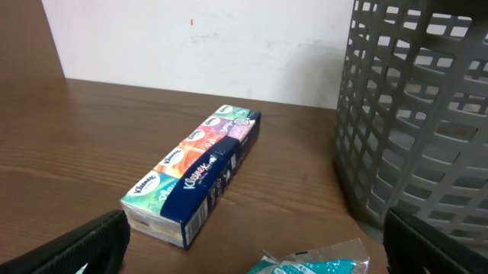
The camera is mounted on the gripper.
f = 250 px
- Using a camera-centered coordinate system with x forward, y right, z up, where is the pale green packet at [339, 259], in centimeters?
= (18.2, 7.0, -9.0)
